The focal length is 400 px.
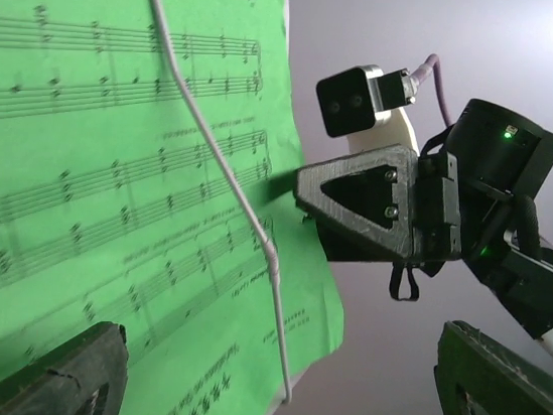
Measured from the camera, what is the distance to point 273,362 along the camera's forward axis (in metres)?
0.21

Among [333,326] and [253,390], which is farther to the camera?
[333,326]

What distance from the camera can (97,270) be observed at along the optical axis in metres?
0.13

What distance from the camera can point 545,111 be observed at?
58.1 centimetres

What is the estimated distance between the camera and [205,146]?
6.72 inches

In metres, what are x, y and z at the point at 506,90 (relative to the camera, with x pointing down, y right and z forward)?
(-0.176, 0.345, 0.585)

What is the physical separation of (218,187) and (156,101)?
0.05m

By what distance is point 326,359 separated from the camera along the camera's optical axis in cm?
70.0

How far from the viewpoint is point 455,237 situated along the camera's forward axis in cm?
21.8

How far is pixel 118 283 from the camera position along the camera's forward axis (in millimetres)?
137

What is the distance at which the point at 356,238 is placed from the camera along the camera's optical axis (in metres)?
0.20

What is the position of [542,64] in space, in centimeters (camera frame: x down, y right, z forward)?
(-20.9, 39.0, 57.0)

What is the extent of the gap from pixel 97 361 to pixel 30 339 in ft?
0.15

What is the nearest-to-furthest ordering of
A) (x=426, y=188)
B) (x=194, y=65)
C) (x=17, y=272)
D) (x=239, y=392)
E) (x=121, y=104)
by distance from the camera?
1. (x=17, y=272)
2. (x=121, y=104)
3. (x=194, y=65)
4. (x=239, y=392)
5. (x=426, y=188)

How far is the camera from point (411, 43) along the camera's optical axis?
593 millimetres

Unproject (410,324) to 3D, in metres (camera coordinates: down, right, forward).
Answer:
(0.194, 0.221, 0.652)

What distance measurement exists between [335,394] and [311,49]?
597 millimetres

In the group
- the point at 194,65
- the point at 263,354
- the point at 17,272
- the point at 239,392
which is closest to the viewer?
the point at 17,272

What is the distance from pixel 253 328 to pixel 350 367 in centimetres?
55.9

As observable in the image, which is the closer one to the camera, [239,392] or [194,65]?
[194,65]

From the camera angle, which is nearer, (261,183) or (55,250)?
(55,250)

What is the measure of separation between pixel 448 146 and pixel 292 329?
0.18 m

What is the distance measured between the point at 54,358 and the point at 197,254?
4.01 inches
